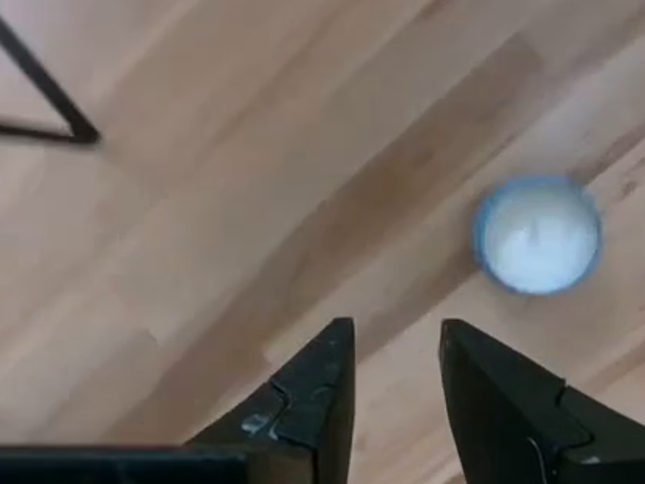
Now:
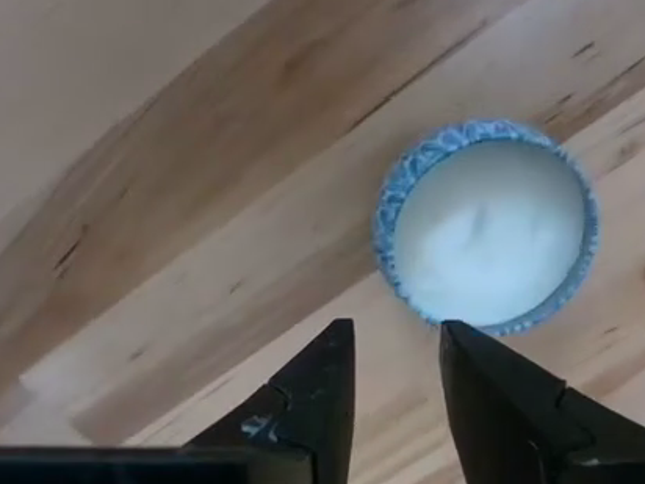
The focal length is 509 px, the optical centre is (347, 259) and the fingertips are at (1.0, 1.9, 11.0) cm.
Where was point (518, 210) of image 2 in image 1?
[555, 226]
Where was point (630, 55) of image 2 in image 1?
[616, 134]
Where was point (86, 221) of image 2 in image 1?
[306, 256]
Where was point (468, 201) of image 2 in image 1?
[525, 222]
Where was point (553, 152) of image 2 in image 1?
[569, 190]
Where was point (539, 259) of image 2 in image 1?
[572, 254]
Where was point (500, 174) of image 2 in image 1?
[541, 206]
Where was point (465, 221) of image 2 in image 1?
[525, 233]
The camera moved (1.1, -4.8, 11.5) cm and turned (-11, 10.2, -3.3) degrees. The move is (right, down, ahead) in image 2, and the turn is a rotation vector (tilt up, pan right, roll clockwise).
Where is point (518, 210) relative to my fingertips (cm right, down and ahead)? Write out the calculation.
Match in image 1: (555, 226)
Lens distortion: small
Without the rotation = (555, 226) rotated by (11, -10.2, 3.3) degrees = (464, 139)
Disparity in y = 139 − 210 = -71 px
Pixels from centre = 139 − 259 = -120 px
Depth = (focal length × move down − pixels from centre × move ahead) / disparity = (509 × (-4.8) − (-120) × 11.5) / (-71) = (-2443.2 − (-1380)) / (-71) = -1063.2 / (-71) = 15.0 cm
Right of the camera = (x − centre x) × depth / focal length = (518 − 347) × 15.0 / 509 = 5.0 cm
Down from the camera = (y − centre y) × depth / focal length = (210 − 259) × 15.0 / 509 = -1.4 cm
Offset = (right, down, depth) − fingertips = (5.0, -1.4, 15.0) − (1.0, 1.9, 11.0) = (4.0, -3.3, 4.0) cm
If I closed now, would that point be between the fingertips? no
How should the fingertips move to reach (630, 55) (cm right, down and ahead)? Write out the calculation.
Match in image 1: (616, 134)
Lens distortion: small
Without the rotation = (616, 134) rotated by (11, -10.2, 3.3) degrees = (531, 52)
Disparity in x = 531 − 630 = -99 px
Pixels from centre = 531 − 347 = 184 px
Depth = (focal length × move right − pixels from centre × move ahead) / disparity = (509 × 1.1 − 184 × 11.5) / (-99) = (559.9 − 2116) / (-99) = -1556.1 / (-99) = 15.7 cm
Right of the camera = (x − centre x) × depth / focal length = (630 − 347) × 15.7 / 509 = 8.7 cm
Down from the camera = (y − centre y) × depth / focal length = (55 − 259) × 15.7 / 509 = -6.3 cm
Offset = (right, down, depth) − fingertips = (8.7, -6.3, 15.7) − (1.0, 1.9, 11.0) = (7.7, -8.2, 4.7) cm
If I closed now, would that point be between the fingertips? no
